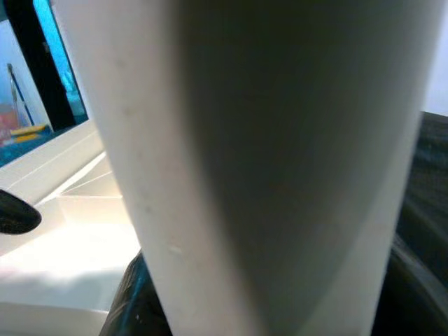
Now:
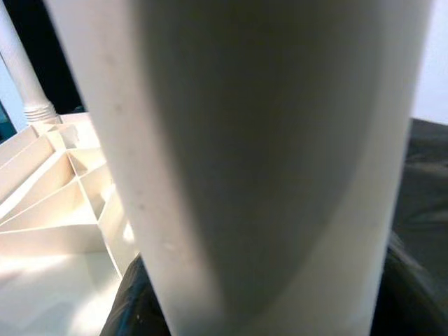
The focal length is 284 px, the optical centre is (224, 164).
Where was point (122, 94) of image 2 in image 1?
moved
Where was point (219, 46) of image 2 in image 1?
out of view
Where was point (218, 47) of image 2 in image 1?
out of view
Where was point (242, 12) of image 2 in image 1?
out of view
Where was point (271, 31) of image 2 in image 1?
out of view
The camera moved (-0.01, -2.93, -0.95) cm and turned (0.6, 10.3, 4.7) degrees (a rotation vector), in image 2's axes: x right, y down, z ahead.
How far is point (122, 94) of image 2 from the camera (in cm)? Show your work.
Match in image 1: it moved, so can't triangulate
Depth ≈ 4.9 cm
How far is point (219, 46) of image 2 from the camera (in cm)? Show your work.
Match in image 1: out of view, so can't triangulate
Depth ≈ 4.2 cm
